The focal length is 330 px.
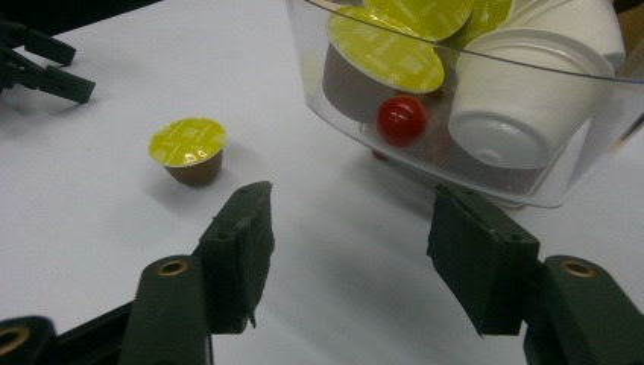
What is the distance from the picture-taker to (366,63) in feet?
0.397

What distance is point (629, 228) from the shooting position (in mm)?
230

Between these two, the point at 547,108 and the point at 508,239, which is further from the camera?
the point at 547,108

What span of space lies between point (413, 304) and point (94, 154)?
0.899 ft

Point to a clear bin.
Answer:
(486, 178)

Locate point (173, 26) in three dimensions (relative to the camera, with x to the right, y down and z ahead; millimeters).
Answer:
(-201, -215, 450)

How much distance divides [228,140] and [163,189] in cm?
6.9

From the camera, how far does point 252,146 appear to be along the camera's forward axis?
0.926ft

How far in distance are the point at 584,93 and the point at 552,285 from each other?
6.5 cm

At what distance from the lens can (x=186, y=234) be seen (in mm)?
221

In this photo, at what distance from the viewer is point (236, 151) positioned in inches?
10.95

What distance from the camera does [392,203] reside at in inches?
9.54

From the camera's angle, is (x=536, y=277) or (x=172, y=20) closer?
(x=536, y=277)

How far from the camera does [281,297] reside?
0.192 m

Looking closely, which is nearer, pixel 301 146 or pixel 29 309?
pixel 29 309

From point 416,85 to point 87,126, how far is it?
30.8 centimetres

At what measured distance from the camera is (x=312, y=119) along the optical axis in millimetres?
311

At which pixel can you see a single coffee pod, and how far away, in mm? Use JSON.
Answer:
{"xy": [189, 151], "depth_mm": 224}

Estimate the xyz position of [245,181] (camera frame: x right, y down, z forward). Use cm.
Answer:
(-5.8, -0.1, 25.4)
